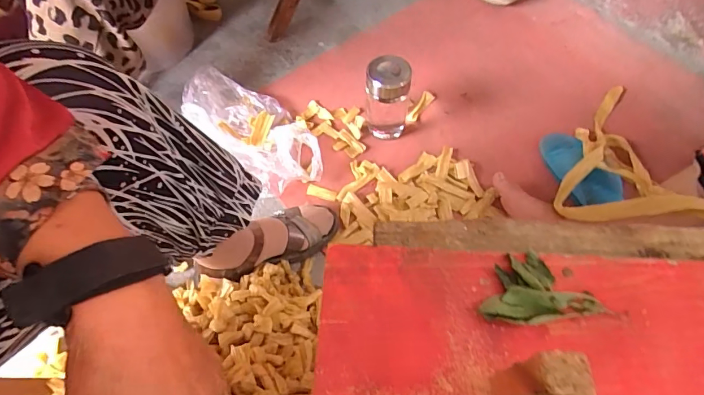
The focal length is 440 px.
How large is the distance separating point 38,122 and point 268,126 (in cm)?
57.4

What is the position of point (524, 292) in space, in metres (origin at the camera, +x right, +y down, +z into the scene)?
(0.096, 0.053, 0.244)

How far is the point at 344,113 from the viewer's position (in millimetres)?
859

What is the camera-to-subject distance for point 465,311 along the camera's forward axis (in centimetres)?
24.6

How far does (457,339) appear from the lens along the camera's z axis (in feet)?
0.785

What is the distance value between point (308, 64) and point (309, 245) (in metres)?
0.432

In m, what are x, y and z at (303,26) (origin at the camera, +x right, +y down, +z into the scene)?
(-0.107, -0.379, 0.970)

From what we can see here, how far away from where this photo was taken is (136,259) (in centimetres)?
22.8

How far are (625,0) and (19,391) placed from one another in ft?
4.214

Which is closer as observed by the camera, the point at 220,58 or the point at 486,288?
the point at 486,288

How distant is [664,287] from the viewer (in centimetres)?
25.2

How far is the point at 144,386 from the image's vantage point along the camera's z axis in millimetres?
215

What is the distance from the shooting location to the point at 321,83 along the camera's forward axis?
2.943 feet

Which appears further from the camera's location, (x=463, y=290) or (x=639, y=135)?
(x=639, y=135)

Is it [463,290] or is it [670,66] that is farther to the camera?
[670,66]

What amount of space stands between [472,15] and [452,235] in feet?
2.797

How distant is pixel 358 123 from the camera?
84.0 cm

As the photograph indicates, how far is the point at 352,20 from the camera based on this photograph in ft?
3.449

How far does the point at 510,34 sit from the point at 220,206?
771 mm

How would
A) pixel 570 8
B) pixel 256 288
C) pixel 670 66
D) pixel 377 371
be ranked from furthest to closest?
pixel 570 8 > pixel 670 66 > pixel 256 288 > pixel 377 371

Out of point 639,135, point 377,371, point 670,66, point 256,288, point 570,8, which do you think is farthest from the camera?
point 570,8

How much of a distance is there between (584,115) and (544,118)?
0.082 metres

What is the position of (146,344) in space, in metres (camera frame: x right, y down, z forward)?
(-0.102, 0.073, 0.218)
